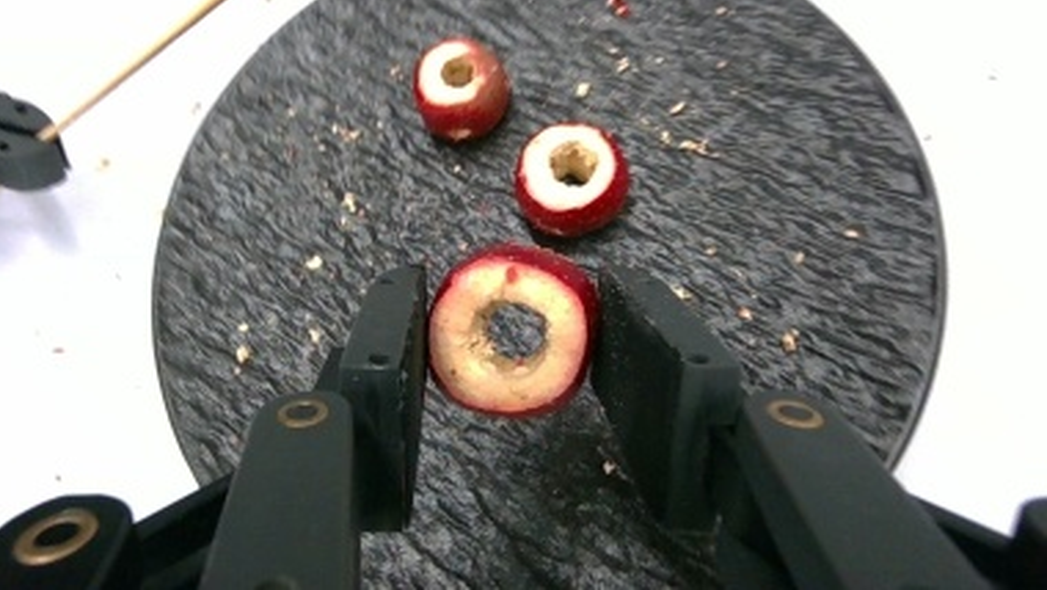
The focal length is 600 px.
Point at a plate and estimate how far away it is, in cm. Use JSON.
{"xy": [775, 177], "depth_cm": 15.7}
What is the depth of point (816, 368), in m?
0.138
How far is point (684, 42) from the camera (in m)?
0.175
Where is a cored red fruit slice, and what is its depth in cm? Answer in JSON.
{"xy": [513, 332], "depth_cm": 16.5}
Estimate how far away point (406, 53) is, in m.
0.198
